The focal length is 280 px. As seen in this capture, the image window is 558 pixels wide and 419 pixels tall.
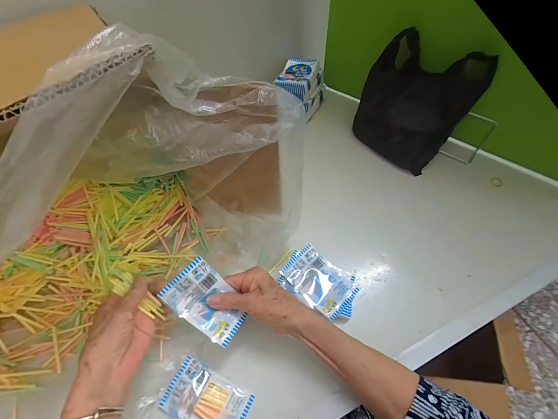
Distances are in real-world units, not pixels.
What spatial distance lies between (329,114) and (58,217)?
1.883 ft

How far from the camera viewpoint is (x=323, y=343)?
1.105ft

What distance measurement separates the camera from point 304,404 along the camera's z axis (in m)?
0.354

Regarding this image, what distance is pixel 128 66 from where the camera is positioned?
0.586ft

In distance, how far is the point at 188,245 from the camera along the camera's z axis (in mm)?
475

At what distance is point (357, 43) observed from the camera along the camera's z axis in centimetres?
59.8

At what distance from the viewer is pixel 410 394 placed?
0.302 metres

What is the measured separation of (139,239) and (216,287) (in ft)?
0.612

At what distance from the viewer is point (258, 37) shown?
680 mm

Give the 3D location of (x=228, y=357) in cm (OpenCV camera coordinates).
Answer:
(-7.0, 20.4, 38.8)

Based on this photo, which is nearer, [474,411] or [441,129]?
[474,411]

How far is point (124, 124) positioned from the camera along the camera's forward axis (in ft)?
0.865

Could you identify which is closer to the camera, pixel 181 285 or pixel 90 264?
pixel 181 285

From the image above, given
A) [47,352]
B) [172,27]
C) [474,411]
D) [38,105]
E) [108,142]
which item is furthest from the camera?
[172,27]

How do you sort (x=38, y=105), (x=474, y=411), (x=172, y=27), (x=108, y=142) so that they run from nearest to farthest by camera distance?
(x=38, y=105)
(x=108, y=142)
(x=474, y=411)
(x=172, y=27)

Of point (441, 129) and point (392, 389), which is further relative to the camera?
point (441, 129)

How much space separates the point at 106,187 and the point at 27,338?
244 millimetres

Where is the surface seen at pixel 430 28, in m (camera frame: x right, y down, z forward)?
(0.265, -0.317, 0.493)

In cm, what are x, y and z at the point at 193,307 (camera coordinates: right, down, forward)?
(-10.7, 12.2, 35.0)

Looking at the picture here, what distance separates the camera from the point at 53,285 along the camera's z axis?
0.425 meters

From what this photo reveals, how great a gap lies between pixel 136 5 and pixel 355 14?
0.491 m

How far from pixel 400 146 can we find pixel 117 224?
1.725 feet

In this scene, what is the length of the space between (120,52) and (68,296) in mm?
397
